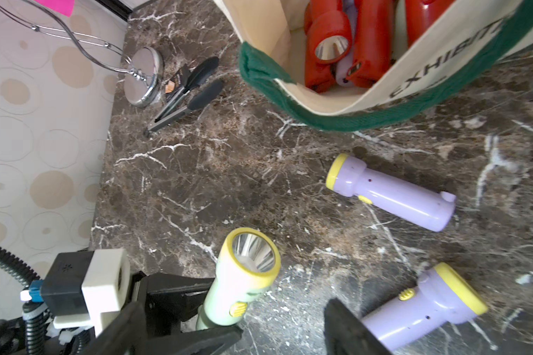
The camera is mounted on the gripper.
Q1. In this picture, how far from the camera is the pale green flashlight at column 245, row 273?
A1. 0.16 meters

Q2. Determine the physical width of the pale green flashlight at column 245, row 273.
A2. 0.04 meters

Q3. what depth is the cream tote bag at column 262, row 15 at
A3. 0.26 meters

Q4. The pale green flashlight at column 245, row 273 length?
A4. 0.08 meters

